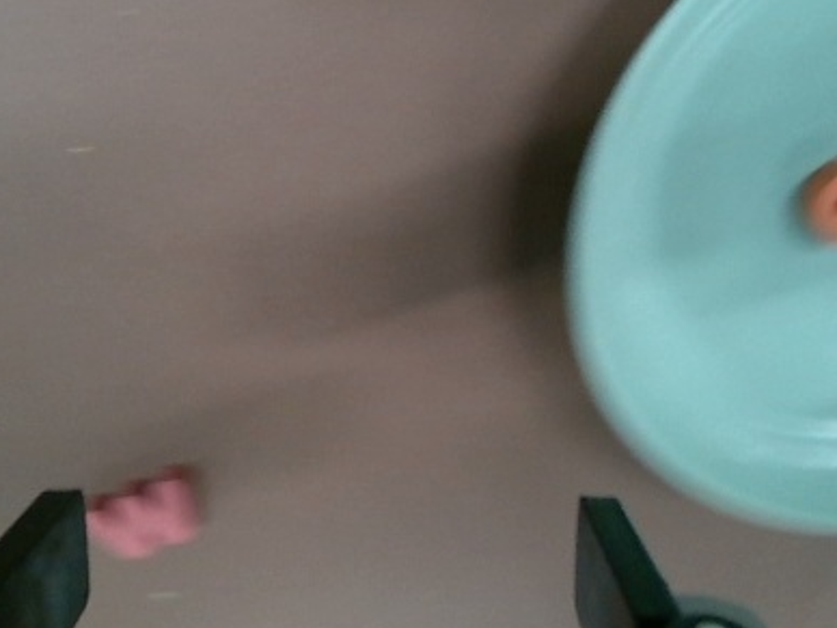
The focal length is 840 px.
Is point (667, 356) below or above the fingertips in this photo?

above

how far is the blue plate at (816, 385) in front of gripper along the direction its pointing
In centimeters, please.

9.1

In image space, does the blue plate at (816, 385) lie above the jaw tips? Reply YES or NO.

YES

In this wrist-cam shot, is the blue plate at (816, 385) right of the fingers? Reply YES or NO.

YES

